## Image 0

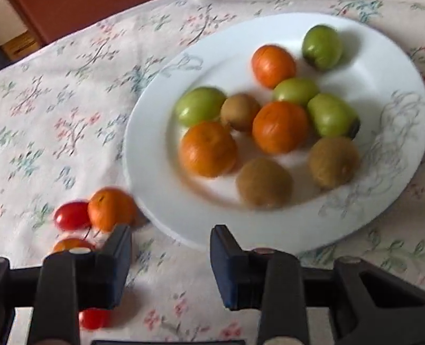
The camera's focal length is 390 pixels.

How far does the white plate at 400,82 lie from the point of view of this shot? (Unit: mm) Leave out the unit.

231

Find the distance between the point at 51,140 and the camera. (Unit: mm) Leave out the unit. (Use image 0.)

330

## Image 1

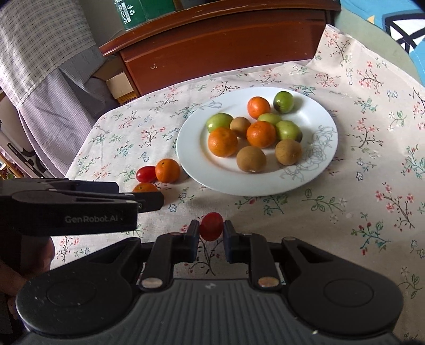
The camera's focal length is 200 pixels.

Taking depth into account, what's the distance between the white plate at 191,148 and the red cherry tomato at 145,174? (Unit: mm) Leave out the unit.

65

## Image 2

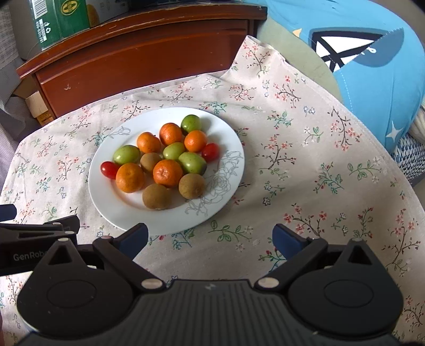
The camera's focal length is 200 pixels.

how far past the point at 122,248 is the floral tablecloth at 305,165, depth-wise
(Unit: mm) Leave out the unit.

153

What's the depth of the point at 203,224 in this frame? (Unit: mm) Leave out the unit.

205

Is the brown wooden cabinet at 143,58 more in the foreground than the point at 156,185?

nope

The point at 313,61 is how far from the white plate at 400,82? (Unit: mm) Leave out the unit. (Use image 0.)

63

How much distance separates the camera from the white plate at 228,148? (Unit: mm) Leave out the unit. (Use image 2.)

252

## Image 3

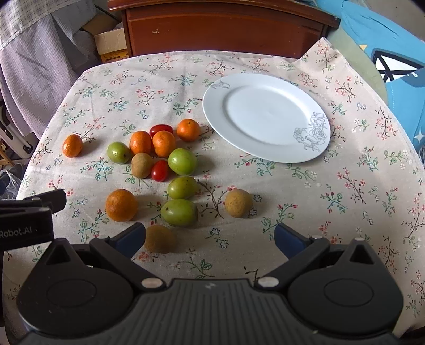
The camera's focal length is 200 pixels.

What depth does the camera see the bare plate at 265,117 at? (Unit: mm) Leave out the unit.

283

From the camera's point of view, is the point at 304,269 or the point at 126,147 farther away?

point at 126,147

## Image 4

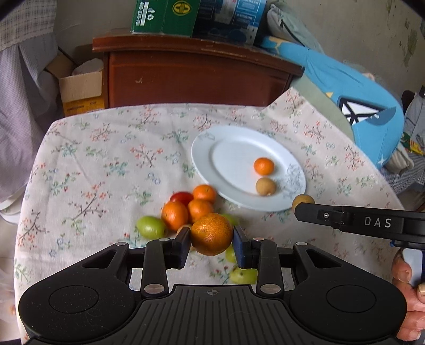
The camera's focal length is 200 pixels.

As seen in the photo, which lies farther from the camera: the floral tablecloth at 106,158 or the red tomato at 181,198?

floral tablecloth

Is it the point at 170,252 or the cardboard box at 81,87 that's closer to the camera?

point at 170,252

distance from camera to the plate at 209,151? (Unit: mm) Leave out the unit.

330

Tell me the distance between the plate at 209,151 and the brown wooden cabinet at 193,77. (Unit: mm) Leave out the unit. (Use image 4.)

182

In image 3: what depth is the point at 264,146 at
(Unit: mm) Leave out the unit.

243

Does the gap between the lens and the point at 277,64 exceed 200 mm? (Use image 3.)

yep

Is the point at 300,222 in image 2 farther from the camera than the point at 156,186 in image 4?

nope

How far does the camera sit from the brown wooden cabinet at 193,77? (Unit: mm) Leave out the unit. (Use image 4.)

377

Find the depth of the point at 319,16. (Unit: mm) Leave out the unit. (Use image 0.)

288

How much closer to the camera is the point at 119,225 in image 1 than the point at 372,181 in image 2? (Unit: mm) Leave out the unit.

58

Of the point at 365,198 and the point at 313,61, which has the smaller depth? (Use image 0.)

point at 365,198

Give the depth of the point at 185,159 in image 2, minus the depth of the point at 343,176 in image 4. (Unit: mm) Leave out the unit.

-135

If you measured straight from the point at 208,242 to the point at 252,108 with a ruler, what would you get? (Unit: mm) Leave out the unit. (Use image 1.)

173

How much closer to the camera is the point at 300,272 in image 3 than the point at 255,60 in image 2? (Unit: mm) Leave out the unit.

243

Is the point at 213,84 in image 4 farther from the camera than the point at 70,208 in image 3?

yep

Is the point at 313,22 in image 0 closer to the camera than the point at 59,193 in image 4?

nope

